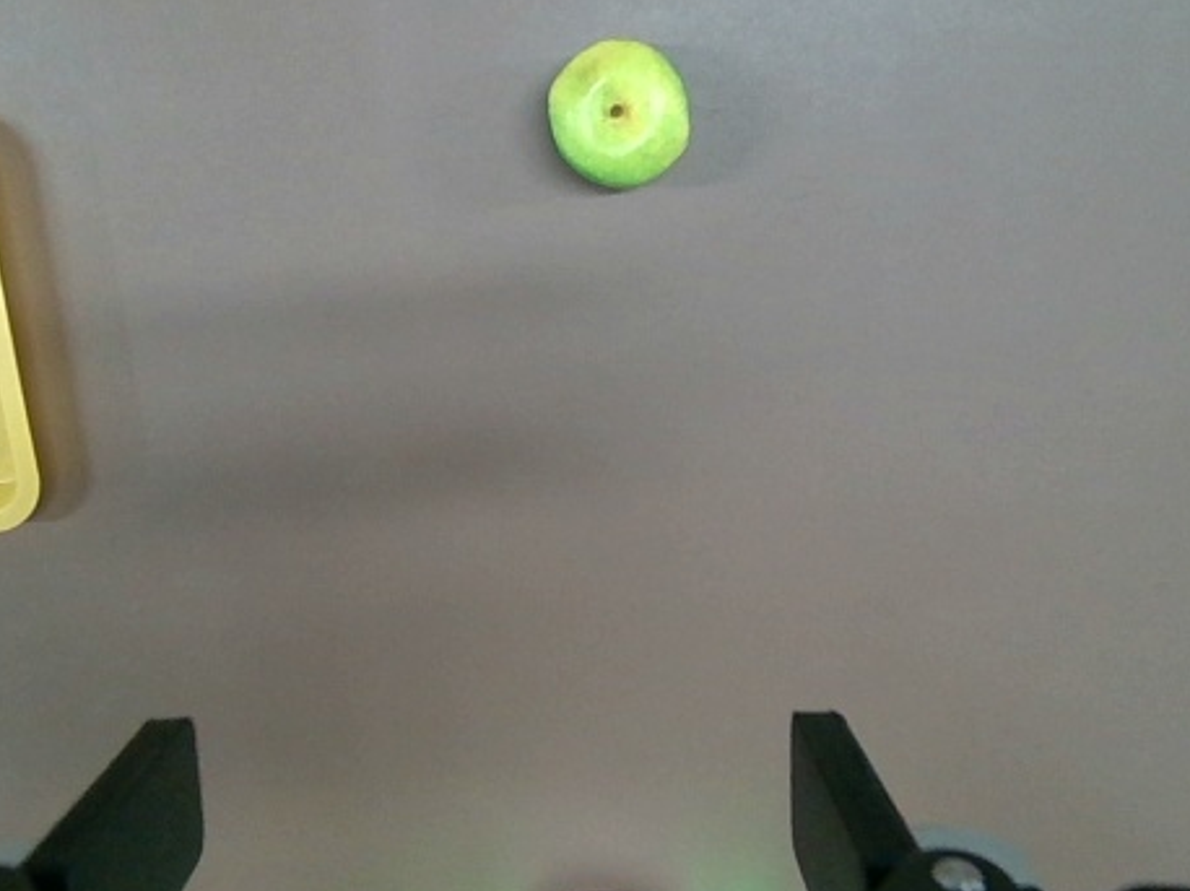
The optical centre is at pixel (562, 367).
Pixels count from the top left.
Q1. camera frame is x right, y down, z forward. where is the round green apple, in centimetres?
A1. (2.9, -14.2, 52.8)

